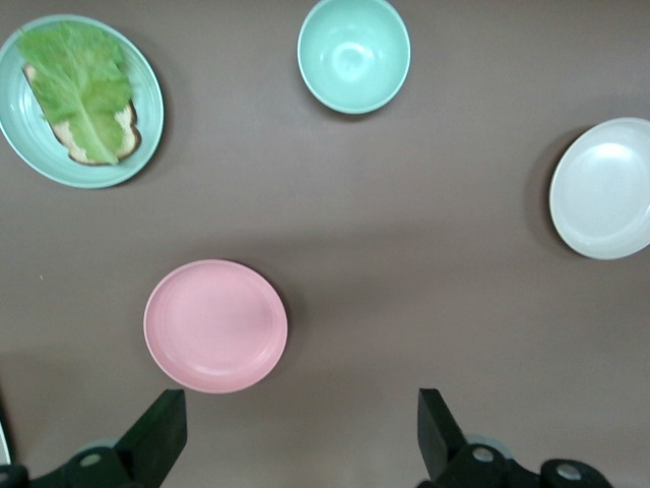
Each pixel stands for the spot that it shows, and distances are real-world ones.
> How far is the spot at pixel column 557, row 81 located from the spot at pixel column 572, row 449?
Approx. 590 millimeters
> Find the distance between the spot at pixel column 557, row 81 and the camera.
Approx. 536 millimeters
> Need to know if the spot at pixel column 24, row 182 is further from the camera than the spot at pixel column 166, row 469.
Yes
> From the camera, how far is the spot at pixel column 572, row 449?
Approx. 659 millimeters
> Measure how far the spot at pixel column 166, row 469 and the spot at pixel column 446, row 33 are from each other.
Approx. 565 millimeters
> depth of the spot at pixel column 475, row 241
Approx. 575 millimeters
